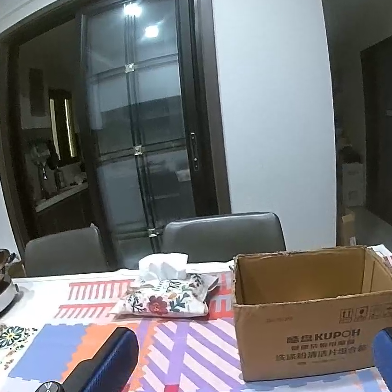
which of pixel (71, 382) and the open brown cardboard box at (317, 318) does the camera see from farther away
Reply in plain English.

Looks like the open brown cardboard box at (317, 318).

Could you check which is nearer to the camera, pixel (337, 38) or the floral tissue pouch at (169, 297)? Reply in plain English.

The floral tissue pouch at (169, 297) is closer to the camera.

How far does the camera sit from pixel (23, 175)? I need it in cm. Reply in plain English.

It's 189.5cm away.

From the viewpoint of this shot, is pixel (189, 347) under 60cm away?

yep

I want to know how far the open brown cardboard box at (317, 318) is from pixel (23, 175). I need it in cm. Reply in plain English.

The distance is about 218.8cm.

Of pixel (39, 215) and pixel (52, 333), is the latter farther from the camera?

nope

